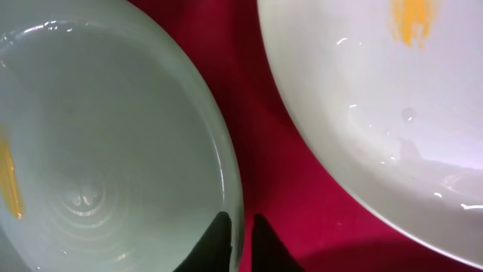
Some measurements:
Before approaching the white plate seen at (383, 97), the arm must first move 2.1 in to the right and 1.8 in up.
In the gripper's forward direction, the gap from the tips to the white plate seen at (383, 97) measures 0.6 in.
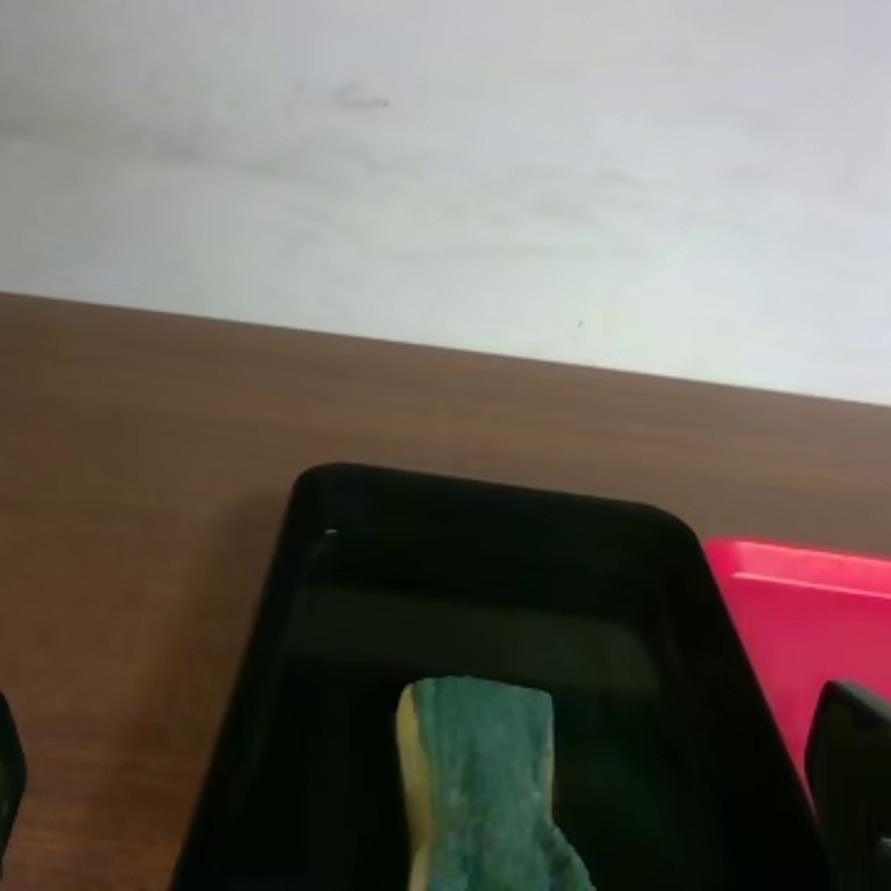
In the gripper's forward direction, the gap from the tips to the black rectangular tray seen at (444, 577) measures 9.5 in.
